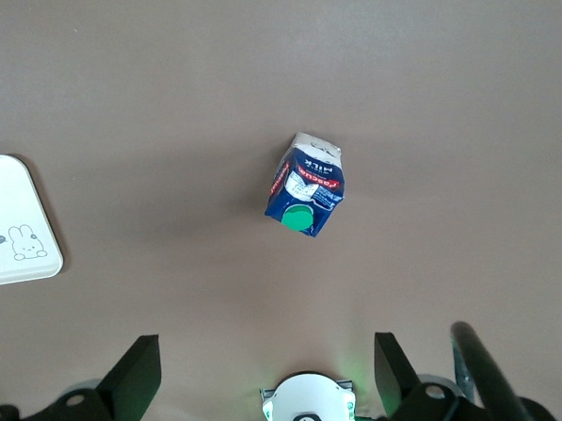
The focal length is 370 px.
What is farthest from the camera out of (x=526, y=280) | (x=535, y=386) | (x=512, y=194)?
(x=535, y=386)

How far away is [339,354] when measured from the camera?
707 mm

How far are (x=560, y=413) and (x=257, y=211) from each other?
0.766 metres

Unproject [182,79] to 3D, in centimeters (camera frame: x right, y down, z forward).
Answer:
(-14.7, -19.5, 54.3)

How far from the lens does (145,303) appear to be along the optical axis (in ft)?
2.224

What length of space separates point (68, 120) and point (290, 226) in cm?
40.9

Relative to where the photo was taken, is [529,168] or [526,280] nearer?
[529,168]

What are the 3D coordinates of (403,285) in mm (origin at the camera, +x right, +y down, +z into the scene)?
(221, 136, 652)

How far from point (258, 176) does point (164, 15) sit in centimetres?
26.8

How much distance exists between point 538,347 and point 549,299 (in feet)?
0.349

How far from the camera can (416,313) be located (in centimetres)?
67.1

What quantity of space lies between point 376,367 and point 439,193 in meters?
0.509

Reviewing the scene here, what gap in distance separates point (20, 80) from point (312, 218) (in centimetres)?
49.4

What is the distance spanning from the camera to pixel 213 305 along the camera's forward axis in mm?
676

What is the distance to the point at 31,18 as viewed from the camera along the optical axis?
521 mm

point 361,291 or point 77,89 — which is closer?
point 77,89

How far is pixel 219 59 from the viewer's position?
53.3 centimetres

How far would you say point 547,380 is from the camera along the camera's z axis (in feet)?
2.353

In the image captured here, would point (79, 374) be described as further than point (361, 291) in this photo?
Yes

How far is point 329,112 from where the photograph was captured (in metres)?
0.553

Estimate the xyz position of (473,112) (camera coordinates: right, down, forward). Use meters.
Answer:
(0.295, -0.151, 0.547)

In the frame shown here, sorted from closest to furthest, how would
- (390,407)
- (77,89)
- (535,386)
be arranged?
(390,407)
(77,89)
(535,386)

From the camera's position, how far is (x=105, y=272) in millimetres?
658
